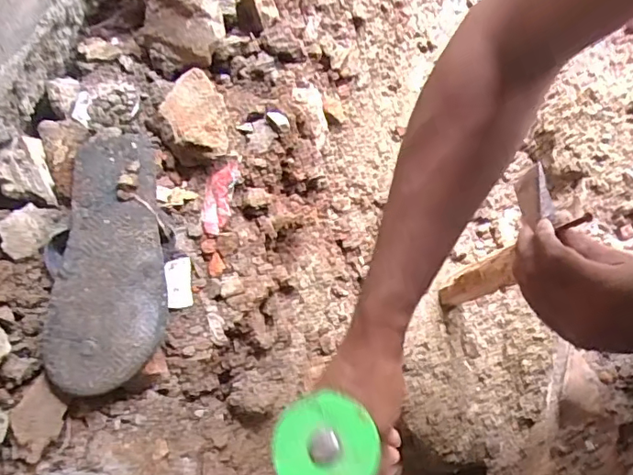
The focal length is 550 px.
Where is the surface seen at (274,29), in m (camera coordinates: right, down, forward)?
(-0.052, -0.258, 0.689)

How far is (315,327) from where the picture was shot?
67.8 cm

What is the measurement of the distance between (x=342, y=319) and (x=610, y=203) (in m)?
0.342

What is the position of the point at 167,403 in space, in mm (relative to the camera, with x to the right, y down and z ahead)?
(-145, 162, 540)

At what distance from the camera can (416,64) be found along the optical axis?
0.883 meters

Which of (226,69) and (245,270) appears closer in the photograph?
(245,270)

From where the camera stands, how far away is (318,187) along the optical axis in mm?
731

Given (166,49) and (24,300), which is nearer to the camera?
(24,300)

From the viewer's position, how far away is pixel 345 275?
0.717m

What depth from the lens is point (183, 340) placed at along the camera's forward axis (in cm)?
56.1

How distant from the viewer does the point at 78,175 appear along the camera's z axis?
0.579 metres

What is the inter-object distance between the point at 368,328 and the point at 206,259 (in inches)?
9.20

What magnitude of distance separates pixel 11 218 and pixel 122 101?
0.589ft

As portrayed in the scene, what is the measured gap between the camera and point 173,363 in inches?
21.75

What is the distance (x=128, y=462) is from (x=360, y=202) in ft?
1.388

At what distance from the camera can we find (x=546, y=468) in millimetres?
540

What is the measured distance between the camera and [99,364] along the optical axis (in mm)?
510

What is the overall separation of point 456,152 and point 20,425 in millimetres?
445

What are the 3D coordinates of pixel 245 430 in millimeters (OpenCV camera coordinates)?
(-75, 205, 587)

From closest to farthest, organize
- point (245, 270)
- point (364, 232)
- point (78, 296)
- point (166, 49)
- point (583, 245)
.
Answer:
point (583, 245) < point (78, 296) < point (245, 270) < point (166, 49) < point (364, 232)

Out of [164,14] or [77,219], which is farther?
[164,14]

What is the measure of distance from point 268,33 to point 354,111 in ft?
0.608

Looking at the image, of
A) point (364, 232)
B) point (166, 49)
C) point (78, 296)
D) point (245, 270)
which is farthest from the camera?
point (364, 232)
